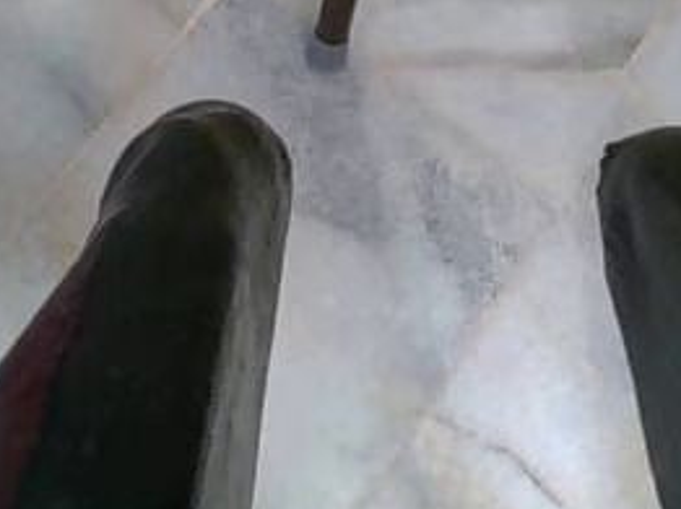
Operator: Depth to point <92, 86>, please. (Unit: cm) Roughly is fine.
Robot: About 68cm.
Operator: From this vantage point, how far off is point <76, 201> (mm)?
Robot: About 678mm.
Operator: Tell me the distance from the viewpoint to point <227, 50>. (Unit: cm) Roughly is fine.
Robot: About 69cm.
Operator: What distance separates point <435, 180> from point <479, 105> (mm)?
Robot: About 61mm.
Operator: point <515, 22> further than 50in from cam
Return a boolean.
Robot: False
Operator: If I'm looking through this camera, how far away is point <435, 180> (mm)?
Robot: About 696mm.
